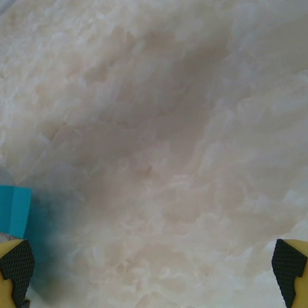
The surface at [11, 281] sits 8.1 cm from the camera.
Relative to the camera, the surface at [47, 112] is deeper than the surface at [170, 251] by 10.6 cm.
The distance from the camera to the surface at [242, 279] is 18.0 cm.
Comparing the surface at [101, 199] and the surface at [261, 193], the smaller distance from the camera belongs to the surface at [261, 193].
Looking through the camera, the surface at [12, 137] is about 34.3 cm away.
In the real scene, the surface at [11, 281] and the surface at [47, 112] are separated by 26.7 cm, point to point.
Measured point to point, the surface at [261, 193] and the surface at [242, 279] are 6.4 cm apart.
